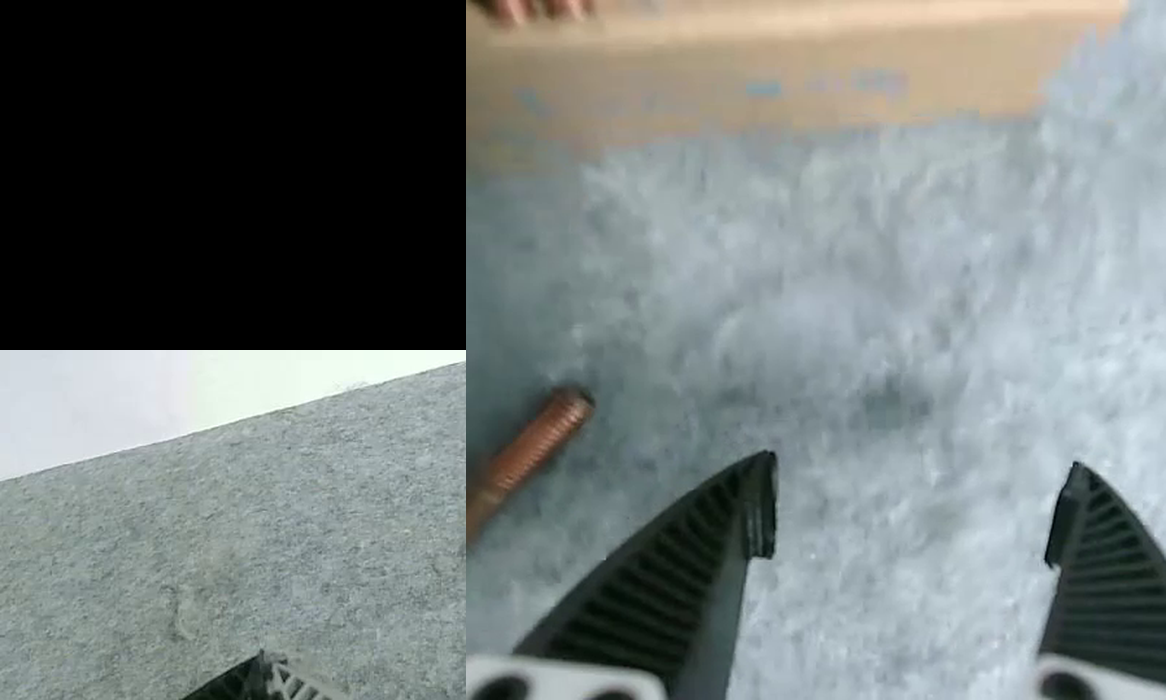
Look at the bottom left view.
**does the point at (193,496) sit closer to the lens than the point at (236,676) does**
No

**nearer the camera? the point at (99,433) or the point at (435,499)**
The point at (435,499)

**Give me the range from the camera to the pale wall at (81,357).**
43.7 centimetres

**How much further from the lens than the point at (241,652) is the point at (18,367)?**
17.9 centimetres

